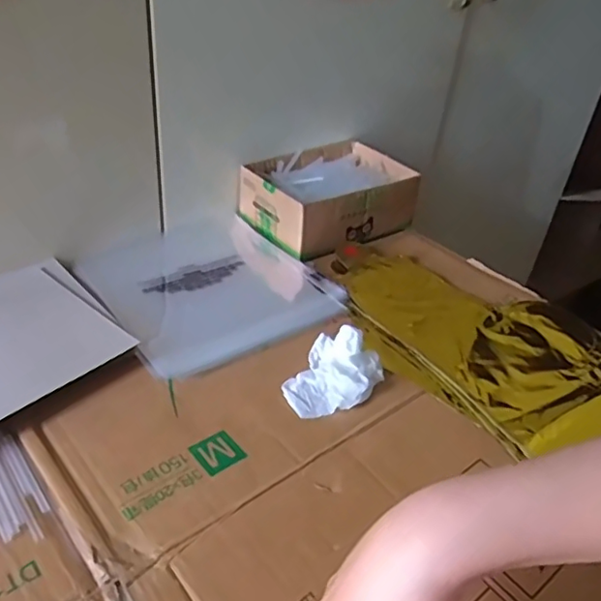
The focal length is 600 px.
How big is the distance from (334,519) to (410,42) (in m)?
0.71

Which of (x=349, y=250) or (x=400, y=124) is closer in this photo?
(x=349, y=250)

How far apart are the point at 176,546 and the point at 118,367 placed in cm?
18.0

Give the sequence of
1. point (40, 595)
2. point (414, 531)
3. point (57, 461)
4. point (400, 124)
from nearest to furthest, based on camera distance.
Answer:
point (414, 531)
point (40, 595)
point (57, 461)
point (400, 124)

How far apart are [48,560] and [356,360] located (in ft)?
0.90

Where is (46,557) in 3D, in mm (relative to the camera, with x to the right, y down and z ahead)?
(-161, 163, 371)

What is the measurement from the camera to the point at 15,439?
44.2 cm

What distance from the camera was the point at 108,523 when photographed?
0.39 m

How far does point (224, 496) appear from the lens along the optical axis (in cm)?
41.5

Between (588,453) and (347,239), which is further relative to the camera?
(347,239)

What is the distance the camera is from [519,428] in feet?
1.62

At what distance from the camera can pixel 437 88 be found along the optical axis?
36.21 inches

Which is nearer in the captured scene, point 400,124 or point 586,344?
point 586,344

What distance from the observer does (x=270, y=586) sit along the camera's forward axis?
36.9cm

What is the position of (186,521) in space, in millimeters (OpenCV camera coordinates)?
(-77, 148, 395)

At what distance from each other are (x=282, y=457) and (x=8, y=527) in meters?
0.19

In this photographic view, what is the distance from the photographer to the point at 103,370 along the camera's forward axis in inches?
19.91

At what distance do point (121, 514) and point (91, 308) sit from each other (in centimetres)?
21.4

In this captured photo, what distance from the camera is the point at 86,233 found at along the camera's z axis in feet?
2.17

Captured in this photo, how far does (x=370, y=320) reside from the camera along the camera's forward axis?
59.8 centimetres

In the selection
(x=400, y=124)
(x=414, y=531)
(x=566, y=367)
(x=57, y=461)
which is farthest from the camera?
(x=400, y=124)

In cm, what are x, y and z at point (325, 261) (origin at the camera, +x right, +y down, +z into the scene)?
(2.9, -4.4, 68.3)

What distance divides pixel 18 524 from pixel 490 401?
0.38 m
